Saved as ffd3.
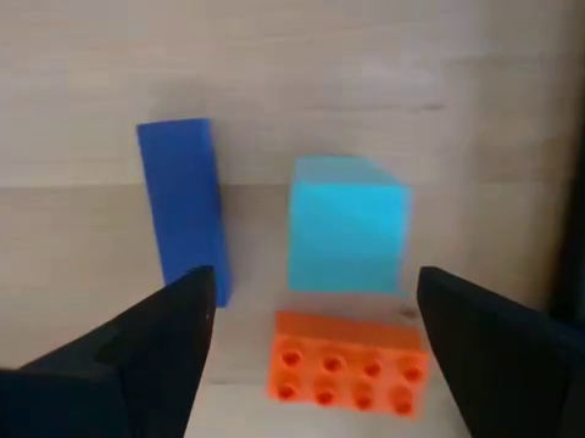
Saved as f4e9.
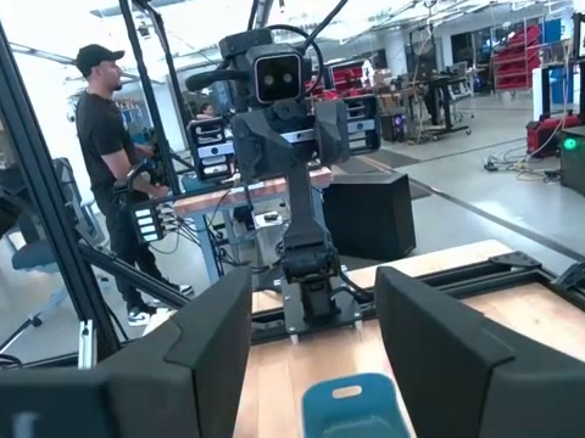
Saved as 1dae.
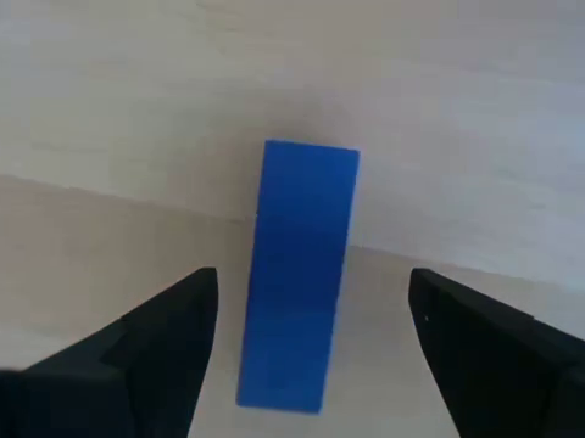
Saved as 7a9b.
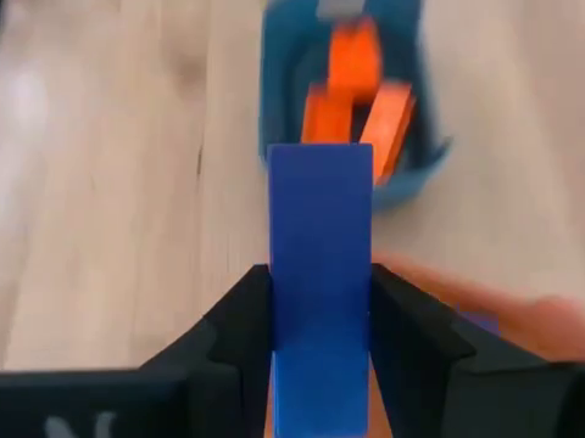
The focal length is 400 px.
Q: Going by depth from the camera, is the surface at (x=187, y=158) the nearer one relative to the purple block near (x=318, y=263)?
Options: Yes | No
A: No
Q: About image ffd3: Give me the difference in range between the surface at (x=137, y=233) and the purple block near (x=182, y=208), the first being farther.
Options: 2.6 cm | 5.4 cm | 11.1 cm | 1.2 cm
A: 2.6 cm
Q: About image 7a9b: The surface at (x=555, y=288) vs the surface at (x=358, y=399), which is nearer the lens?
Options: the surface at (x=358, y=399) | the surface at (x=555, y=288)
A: the surface at (x=358, y=399)
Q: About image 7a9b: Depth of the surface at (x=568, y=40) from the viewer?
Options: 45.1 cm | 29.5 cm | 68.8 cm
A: 29.5 cm
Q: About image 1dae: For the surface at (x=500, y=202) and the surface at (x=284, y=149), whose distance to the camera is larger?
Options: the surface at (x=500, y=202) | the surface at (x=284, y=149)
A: the surface at (x=500, y=202)
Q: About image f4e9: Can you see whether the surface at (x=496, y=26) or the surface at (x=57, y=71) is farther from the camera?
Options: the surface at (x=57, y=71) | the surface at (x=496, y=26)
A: the surface at (x=496, y=26)
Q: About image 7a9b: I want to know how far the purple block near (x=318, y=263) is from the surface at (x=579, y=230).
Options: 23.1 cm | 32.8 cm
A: 23.1 cm
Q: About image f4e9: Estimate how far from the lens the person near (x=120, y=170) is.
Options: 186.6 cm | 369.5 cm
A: 186.6 cm
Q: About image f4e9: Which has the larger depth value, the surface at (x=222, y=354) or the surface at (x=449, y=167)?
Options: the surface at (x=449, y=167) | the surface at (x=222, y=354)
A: the surface at (x=449, y=167)
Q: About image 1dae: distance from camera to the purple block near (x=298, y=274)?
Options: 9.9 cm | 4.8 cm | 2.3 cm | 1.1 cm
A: 9.9 cm
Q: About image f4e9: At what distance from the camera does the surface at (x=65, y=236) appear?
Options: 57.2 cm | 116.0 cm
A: 57.2 cm
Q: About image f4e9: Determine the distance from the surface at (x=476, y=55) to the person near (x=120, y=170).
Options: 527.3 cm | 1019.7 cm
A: 527.3 cm
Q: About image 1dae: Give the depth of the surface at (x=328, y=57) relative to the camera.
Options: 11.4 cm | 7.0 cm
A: 11.4 cm
